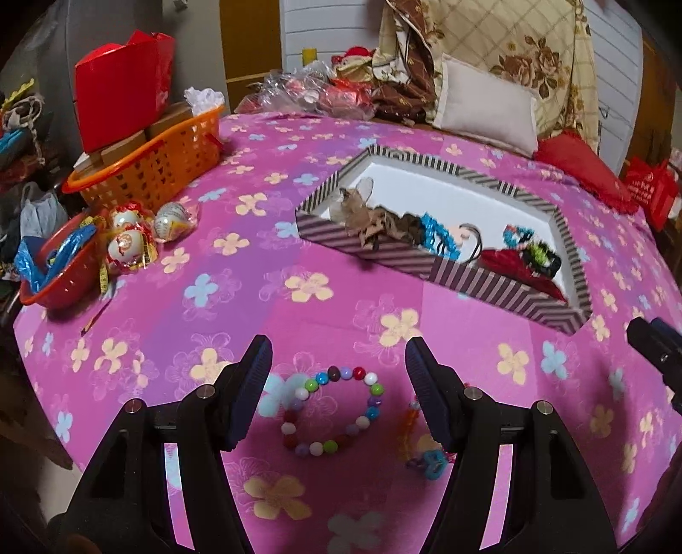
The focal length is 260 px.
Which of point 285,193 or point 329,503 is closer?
point 329,503

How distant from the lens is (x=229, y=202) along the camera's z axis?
341 millimetres

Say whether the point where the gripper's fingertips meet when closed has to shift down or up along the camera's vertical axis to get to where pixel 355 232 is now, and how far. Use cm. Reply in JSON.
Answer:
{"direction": "up", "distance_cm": 7.6}

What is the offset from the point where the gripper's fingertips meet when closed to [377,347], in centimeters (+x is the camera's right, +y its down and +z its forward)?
(3.1, 1.8, 6.9)

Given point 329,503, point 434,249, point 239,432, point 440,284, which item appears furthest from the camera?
point 434,249

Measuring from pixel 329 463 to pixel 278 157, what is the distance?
1.572ft

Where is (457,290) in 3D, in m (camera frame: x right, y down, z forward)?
(0.114, 0.011, 0.232)

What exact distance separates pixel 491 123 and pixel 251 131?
759 millimetres

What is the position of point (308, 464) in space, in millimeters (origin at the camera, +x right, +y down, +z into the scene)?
(-19, 121, 139)

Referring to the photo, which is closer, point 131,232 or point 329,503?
point 329,503

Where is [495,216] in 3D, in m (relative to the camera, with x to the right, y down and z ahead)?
(0.227, -0.090, 0.322)

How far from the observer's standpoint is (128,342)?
194 millimetres

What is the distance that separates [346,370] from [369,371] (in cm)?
1.9

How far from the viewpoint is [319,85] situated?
742 mm

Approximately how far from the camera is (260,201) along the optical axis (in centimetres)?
32.6

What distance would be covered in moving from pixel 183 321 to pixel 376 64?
101.4 cm

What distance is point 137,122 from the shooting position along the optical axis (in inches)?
10.25

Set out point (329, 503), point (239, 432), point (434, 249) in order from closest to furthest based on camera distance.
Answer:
1. point (239, 432)
2. point (329, 503)
3. point (434, 249)

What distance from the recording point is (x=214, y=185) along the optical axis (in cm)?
38.9

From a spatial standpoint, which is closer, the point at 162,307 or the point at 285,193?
the point at 162,307

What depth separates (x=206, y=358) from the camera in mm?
190

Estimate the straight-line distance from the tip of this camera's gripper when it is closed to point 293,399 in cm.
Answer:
7.2

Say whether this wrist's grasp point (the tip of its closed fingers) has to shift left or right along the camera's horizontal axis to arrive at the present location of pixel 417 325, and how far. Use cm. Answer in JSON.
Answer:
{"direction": "right", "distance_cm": 6.7}

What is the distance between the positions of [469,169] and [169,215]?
1.394 feet

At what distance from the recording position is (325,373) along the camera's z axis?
0.589ft

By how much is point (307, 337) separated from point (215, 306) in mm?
94

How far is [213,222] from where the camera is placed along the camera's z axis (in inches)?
12.37
